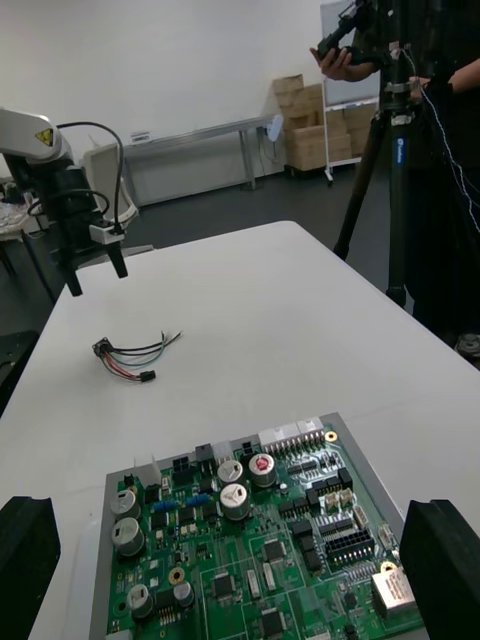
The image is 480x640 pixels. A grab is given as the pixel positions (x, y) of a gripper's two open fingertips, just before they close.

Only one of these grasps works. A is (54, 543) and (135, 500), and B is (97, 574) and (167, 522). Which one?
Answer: B

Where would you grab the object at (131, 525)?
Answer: [[86, 561], [171, 516]]

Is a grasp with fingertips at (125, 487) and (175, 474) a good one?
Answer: Yes

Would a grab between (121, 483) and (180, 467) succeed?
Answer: Yes

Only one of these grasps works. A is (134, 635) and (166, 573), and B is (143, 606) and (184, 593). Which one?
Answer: A

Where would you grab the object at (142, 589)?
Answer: [[162, 637], [165, 569]]

